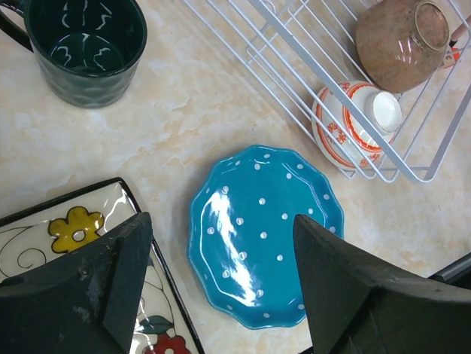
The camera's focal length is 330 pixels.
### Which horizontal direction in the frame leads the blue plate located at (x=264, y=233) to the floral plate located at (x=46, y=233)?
Left.

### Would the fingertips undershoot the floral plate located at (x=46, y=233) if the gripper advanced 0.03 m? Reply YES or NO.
YES.

